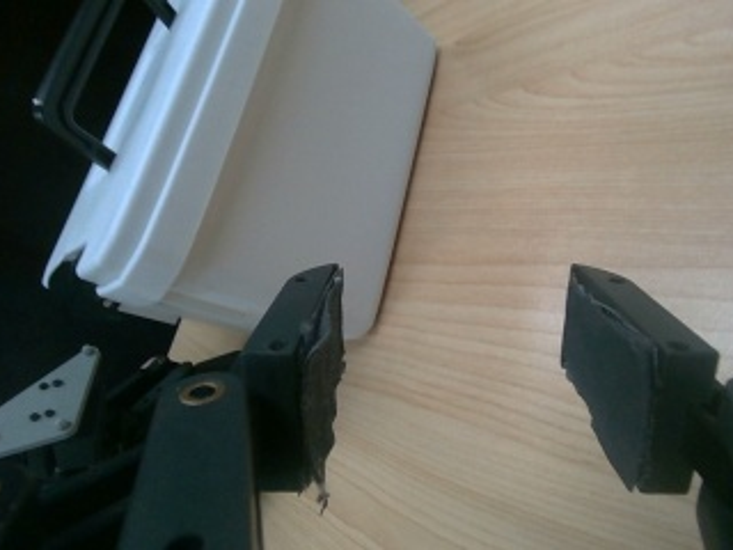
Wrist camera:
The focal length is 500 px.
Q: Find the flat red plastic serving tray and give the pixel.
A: No flat red plastic serving tray in view, so I can't say.
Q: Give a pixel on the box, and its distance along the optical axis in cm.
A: [259, 161], 23.7 centimeters
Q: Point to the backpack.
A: I don't see any backpack in this image.
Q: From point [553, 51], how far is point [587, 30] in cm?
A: Roughly 1.9 centimeters.
